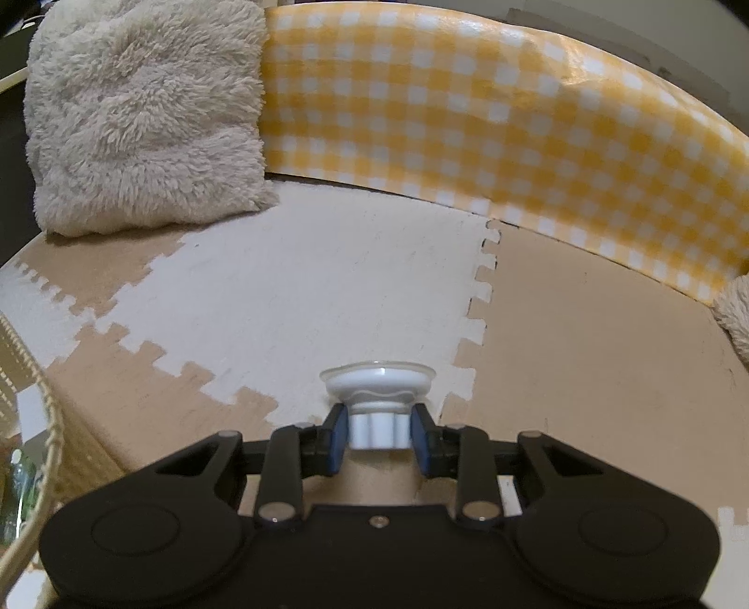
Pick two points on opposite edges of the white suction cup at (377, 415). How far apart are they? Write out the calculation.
Real span ~ 3.5 cm
Opposite edges: (377, 362), (378, 450)
Span in the image = sqrt((378 - 377)**2 + (450 - 362)**2) = 88 px
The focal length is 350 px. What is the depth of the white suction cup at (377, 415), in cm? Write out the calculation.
Depth = focal length * real span / span in the image = 350 * 3.5 / 88 = 13.9 cm
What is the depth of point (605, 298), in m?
0.281
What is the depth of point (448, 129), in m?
0.302
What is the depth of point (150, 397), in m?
0.179
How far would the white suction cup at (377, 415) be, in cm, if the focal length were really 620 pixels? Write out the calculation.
Depth = focal length * real span / span in the image = 620 * 3.5 / 88 = 24.7 cm
